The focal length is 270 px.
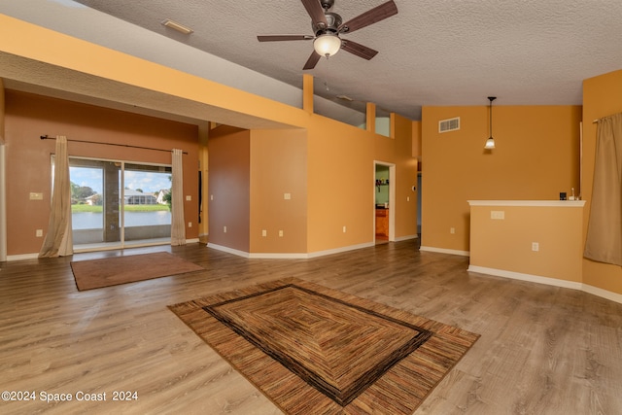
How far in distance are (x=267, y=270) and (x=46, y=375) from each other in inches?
118

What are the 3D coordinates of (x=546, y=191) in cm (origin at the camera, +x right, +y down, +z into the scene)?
(460, -30, 536)

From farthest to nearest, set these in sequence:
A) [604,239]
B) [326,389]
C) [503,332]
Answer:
[604,239]
[503,332]
[326,389]

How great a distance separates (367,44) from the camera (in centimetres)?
376

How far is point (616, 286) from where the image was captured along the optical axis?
3359 mm

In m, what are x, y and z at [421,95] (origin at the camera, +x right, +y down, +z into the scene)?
(2.27, -2.30, 5.66)

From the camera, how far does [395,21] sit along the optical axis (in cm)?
320

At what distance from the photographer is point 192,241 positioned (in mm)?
7781

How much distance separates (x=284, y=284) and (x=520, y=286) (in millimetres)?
3321

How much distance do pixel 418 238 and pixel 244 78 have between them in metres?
6.56

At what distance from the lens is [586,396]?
5.52 feet

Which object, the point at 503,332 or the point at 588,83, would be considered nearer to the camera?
the point at 503,332

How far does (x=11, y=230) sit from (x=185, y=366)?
19.8ft

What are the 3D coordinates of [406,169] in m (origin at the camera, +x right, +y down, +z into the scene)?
(2.87, -1.14, 8.24)

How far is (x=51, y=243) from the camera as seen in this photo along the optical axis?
5633 mm

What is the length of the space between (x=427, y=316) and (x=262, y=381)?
1.83 m

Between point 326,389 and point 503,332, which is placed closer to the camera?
point 326,389

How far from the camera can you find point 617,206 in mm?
3383

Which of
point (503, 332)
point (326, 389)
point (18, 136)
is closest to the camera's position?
point (326, 389)

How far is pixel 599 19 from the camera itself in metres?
2.79

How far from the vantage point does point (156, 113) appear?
6.75 metres

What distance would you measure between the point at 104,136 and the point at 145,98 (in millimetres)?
3770

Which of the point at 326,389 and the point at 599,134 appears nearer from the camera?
the point at 326,389
